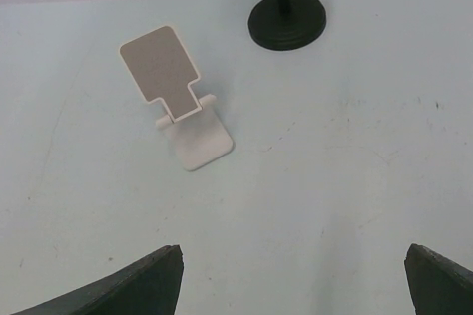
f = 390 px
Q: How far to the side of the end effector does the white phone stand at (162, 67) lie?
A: Left 138mm.
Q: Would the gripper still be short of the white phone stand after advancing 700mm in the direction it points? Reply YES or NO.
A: NO.
